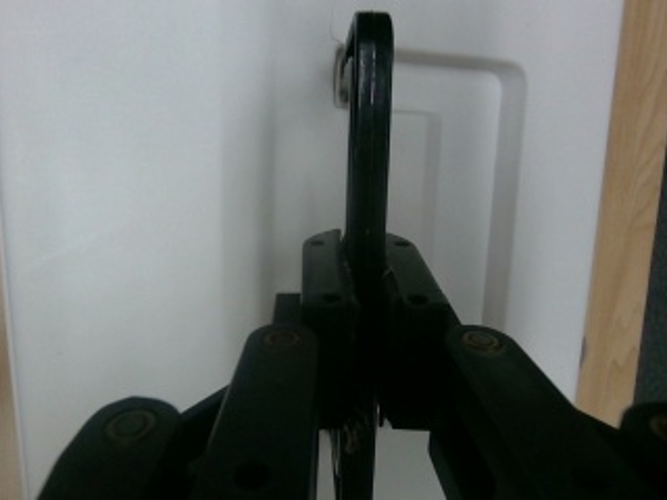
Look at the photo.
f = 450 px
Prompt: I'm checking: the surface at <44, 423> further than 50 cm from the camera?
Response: nope

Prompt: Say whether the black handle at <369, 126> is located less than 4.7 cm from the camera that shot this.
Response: nope

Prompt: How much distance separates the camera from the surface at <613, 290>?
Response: 39.4 cm

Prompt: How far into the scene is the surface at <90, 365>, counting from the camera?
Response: 26.0 cm

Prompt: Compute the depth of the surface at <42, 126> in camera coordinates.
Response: 23.4 cm

